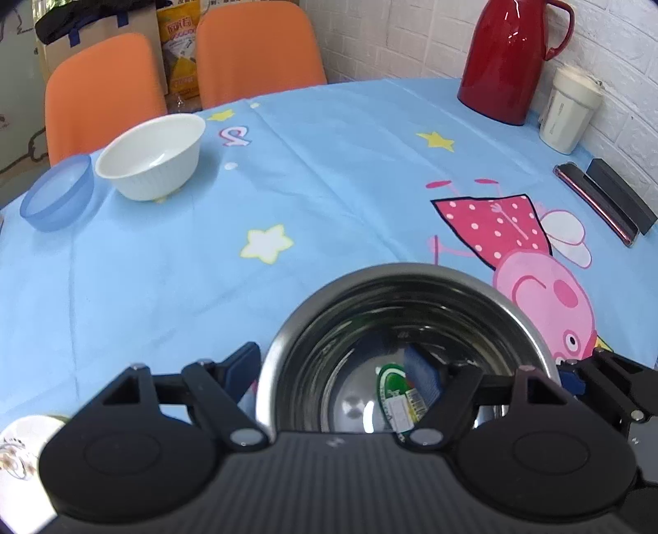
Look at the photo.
The spot at (489,166) is how far from the camera?
12.4 inches

How far are the spot at (136,81) and the spot at (439,144) from each other?
28.2 inches

Please report the distance between the lens and the spot at (247,90).
28.1 inches

What's the distance from my viewpoint to the spot at (439,144)?
13.1 inches

Now find how far the spot at (247,90) is from the spot at (291,466).
35.1 inches

Where along the depth axis is the spot at (209,86), counting from the camera?
25.4 inches

distance from camera to the spot at (136,81)?
20.3 inches

In terms of distance from the camera, by what margin does the spot at (507,351) exceed the spot at (291,466)?
3.4 inches

